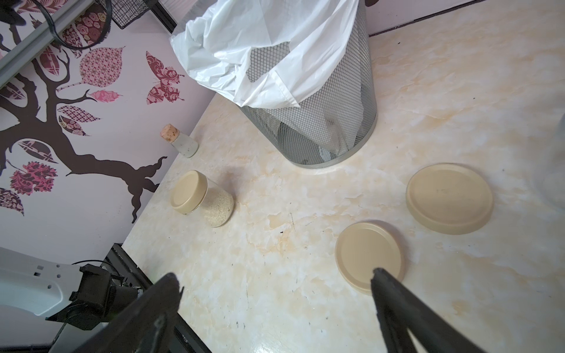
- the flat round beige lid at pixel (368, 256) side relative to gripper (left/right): Right
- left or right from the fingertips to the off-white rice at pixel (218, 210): Left
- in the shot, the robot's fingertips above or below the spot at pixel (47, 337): Above
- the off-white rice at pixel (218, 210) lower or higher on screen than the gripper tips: Higher
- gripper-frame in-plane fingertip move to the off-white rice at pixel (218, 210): Left: 12 centimetres; down: 17 centimetres
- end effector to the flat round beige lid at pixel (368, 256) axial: 13 centimetres
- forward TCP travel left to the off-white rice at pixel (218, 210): 28 centimetres
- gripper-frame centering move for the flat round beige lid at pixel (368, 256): Right: 12 centimetres; down: 13 centimetres
